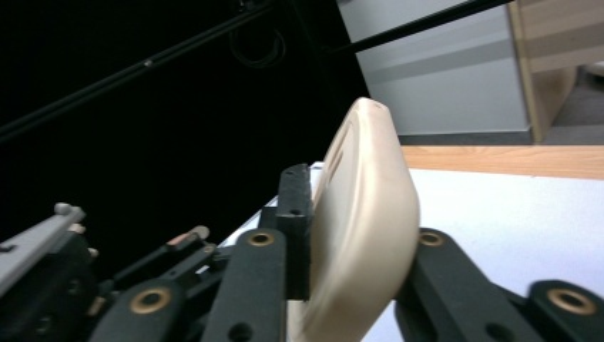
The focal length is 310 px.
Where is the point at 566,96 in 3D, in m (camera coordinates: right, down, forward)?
(1.318, -0.371, 1.529)

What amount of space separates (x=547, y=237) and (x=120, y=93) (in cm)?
115.5

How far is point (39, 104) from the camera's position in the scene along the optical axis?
89.4 cm

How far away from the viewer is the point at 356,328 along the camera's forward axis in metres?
0.074

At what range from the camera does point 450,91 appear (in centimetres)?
145.5

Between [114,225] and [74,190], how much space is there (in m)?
0.166

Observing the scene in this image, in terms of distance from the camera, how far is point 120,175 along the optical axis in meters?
1.038

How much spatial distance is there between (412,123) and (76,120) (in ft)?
4.989

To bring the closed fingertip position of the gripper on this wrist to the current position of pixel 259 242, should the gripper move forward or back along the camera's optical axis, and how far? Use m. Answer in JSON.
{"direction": "back", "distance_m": 0.040}

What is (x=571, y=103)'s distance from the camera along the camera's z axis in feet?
4.876

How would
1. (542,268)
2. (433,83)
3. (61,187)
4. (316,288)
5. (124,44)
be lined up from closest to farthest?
(316,288) → (542,268) → (61,187) → (124,44) → (433,83)

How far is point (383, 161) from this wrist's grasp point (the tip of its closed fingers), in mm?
36

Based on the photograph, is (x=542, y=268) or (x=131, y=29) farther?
(x=131, y=29)

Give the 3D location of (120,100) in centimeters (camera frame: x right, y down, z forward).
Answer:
(-60.2, -23.3, 102.4)

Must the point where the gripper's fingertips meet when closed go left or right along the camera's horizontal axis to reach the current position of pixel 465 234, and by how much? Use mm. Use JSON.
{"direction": "right", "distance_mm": 170}

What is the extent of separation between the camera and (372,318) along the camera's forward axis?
0.237ft

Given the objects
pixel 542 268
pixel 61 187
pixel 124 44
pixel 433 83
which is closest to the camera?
pixel 542 268

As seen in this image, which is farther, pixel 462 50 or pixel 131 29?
pixel 462 50

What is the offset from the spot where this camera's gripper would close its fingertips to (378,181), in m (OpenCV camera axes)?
(0.009, -0.004, -0.039)

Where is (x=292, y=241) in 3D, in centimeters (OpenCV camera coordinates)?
(-0.2, 1.8, 8.0)

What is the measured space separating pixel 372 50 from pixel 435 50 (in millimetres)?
339

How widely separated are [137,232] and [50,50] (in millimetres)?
621

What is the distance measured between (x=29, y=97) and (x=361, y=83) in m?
1.261

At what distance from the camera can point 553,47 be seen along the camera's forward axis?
44.43 inches

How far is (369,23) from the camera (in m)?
1.498

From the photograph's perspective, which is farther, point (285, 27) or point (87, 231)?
point (285, 27)

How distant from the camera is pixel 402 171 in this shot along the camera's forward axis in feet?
0.259
